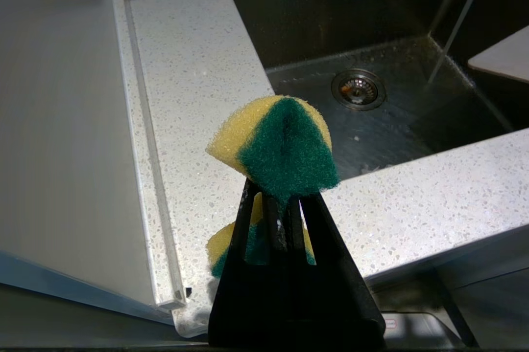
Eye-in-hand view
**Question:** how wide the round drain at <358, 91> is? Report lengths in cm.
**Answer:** I'd say 11.7 cm.

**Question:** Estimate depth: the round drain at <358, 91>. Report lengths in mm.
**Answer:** It's 697 mm away.

